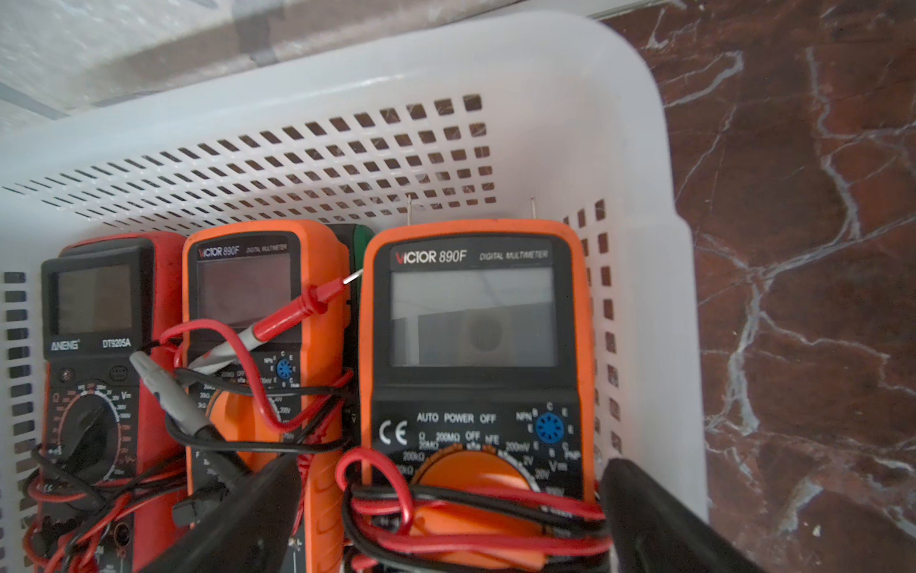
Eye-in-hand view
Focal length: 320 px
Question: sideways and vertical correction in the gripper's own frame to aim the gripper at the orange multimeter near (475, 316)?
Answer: Right: 9 millimeters, up: 30 millimeters.

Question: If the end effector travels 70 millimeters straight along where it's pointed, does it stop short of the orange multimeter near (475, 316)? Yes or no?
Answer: No.

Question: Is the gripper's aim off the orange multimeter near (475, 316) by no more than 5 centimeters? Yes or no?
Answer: Yes.

